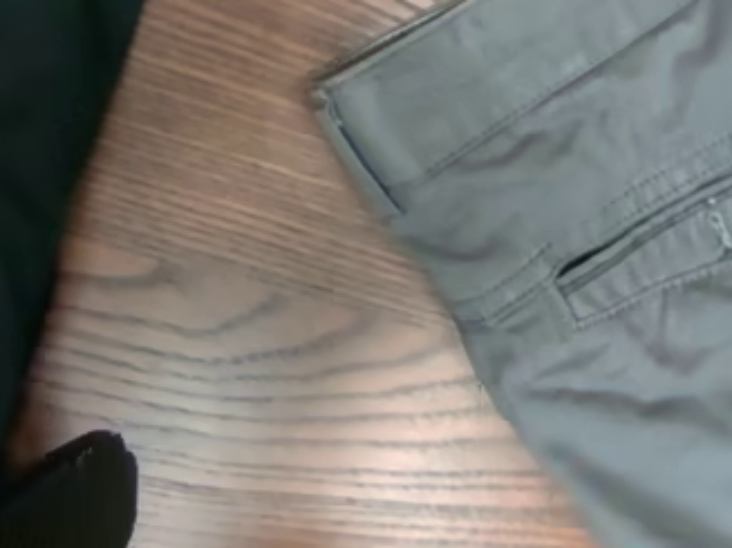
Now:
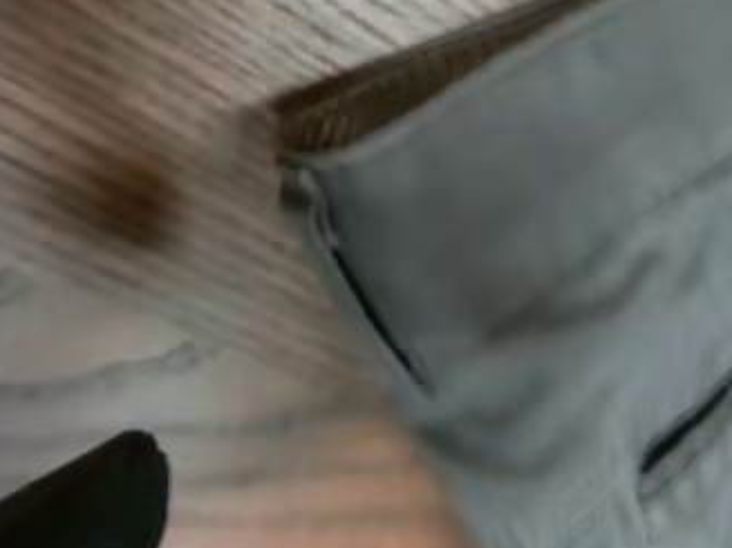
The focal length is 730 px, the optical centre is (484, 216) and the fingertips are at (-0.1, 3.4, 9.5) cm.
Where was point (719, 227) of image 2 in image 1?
[584, 119]
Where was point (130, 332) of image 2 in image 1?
[332, 315]
